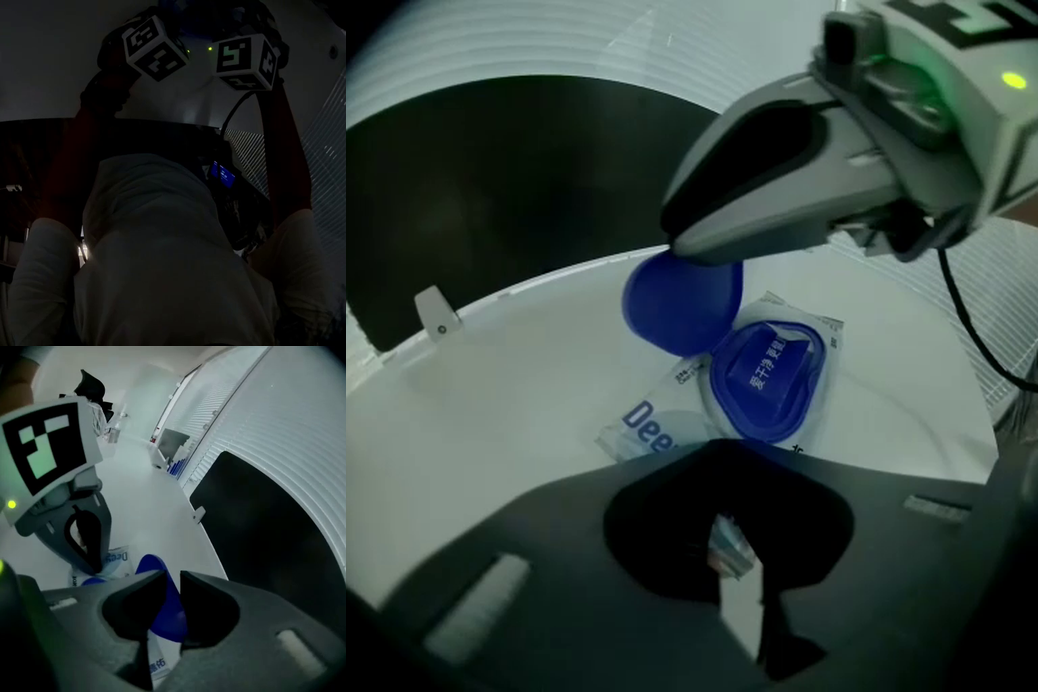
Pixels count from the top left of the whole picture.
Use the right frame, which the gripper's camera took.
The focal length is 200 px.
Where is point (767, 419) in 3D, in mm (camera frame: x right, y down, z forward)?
(49, 48, 121)

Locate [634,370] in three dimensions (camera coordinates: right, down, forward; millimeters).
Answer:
(-47, 20, 165)

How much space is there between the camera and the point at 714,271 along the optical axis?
133 millimetres

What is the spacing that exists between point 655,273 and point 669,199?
40mm

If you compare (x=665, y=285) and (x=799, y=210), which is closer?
(x=799, y=210)

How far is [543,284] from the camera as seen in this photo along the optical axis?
0.255 m

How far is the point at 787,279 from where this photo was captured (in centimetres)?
33.4

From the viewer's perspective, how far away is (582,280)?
0.266 meters

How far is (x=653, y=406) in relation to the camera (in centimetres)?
12.8

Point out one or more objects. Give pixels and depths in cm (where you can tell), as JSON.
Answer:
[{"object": "white table", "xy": [493, 407]}, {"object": "wet wipes pack", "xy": [654, 428], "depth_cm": 12.1}, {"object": "round blue lid", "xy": [681, 300], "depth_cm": 12.3}]

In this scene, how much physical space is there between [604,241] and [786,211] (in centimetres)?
29.2

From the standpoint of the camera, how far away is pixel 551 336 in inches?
7.31

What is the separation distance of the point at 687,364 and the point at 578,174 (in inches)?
10.30

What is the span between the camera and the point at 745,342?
14.6 centimetres

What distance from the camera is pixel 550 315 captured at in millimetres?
208

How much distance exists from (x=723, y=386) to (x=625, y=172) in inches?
11.75

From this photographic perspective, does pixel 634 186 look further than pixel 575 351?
Yes

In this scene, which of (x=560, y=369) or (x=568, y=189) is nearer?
(x=560, y=369)
